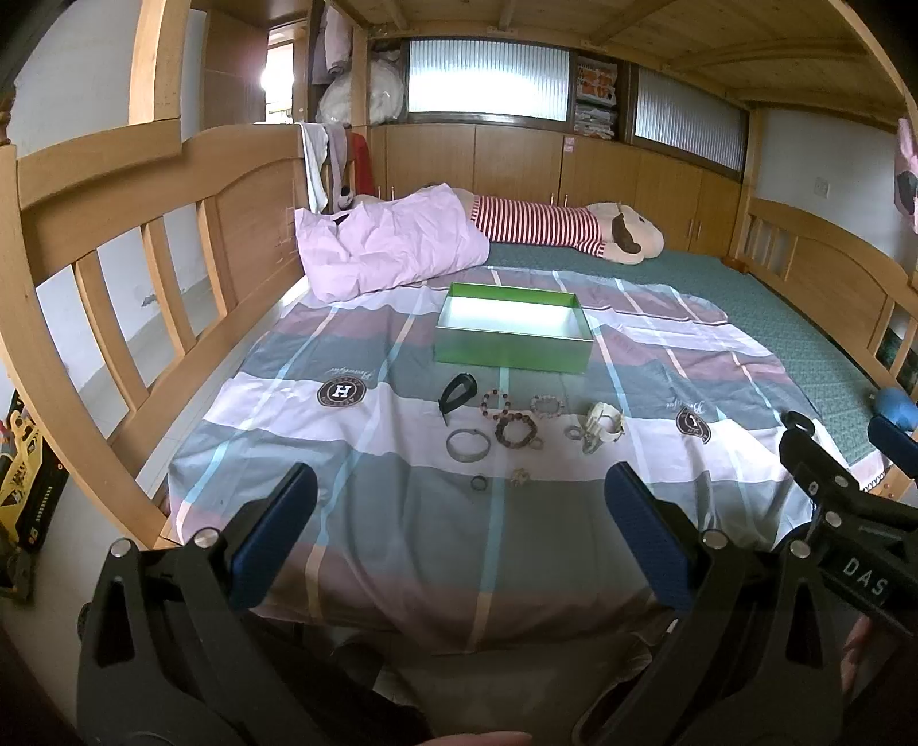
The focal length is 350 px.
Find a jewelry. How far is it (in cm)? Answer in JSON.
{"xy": [517, 415], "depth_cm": 52.6}
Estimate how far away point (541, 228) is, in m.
1.263
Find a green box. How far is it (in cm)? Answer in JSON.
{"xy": [470, 330], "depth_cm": 59.1}
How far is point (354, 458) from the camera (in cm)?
44.2
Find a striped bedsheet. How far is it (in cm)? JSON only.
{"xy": [403, 547], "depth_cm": 34.4}
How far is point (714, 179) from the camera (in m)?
1.261
